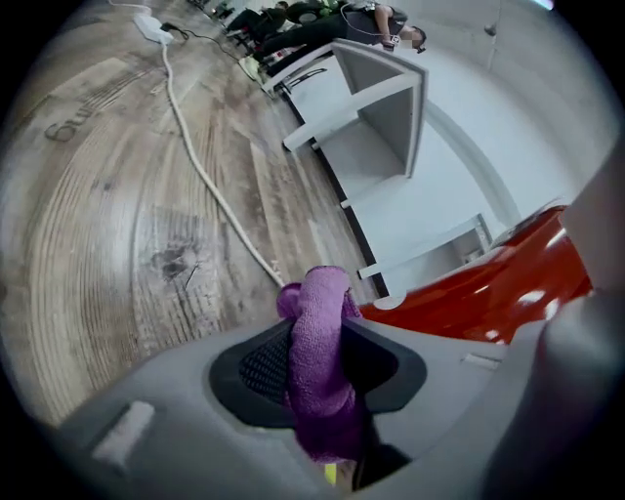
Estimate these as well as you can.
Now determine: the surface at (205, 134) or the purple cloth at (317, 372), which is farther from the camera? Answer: the surface at (205, 134)
